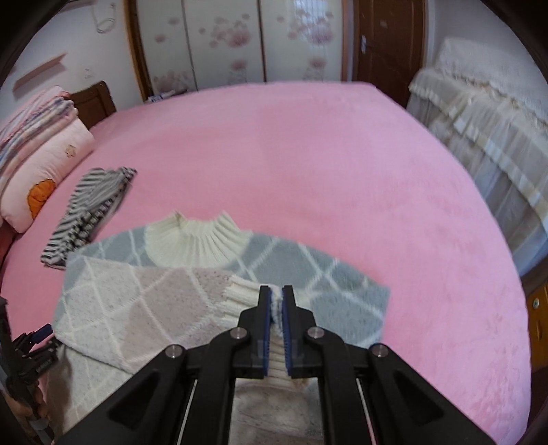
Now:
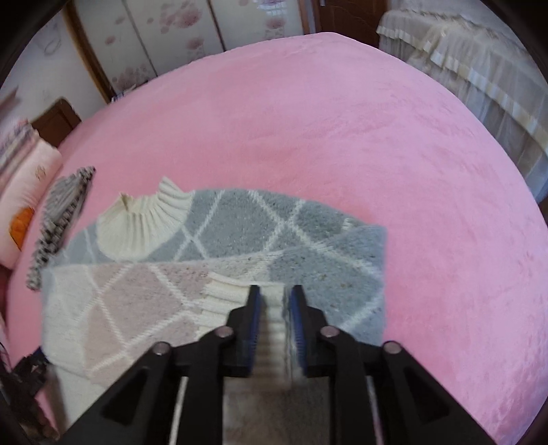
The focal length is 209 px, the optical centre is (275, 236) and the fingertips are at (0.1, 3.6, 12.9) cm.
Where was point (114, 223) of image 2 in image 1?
[167, 236]
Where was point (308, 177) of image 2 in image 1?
[340, 241]
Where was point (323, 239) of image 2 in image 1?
[348, 289]
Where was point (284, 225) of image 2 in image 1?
[322, 274]
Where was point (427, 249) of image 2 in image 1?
[414, 305]
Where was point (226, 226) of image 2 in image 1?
[278, 266]
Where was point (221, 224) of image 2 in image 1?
[274, 264]
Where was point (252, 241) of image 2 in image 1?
[297, 281]
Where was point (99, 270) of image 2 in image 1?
[145, 272]
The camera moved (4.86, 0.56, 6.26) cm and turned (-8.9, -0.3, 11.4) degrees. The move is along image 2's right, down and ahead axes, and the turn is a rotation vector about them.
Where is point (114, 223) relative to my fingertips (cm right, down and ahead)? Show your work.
In image 1: (167, 236)
Lens distortion: too large to triangulate
Depth by eye ≈ 20.7 cm
Right of the camera ≈ -20.2 cm
Down from the camera ≈ -1.6 cm
From the fingertips = (right, down, depth) - fingertips = (-20.2, -1.6, 20.7) - (0.1, 3.6, 12.9) = (-20.3, -5.2, 7.8) cm
Between the fingers? no
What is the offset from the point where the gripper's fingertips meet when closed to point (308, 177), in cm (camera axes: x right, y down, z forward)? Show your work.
In image 1: (340, 241)
Lens distortion: too large to triangulate
Depth by eye ≈ 19.0 cm
Right of the camera ≈ 3.1 cm
Down from the camera ≈ -5.6 cm
From the fingertips = (right, down, depth) - fingertips = (3.1, -5.6, 19.0) - (0.1, 3.6, 12.9) = (3.0, -9.2, 6.1) cm
Between the fingers? no
